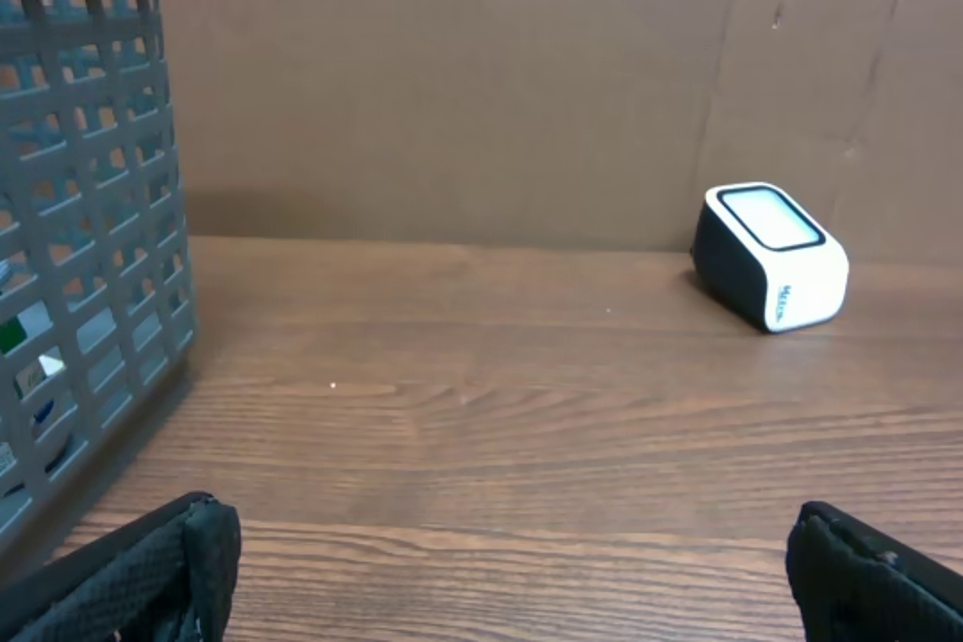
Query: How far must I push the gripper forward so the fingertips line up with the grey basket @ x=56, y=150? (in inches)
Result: About 6.8 inches along the axis.
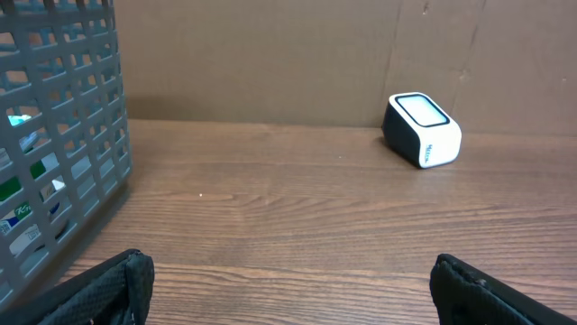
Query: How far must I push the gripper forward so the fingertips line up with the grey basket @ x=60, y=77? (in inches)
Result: About 6.8 inches along the axis.
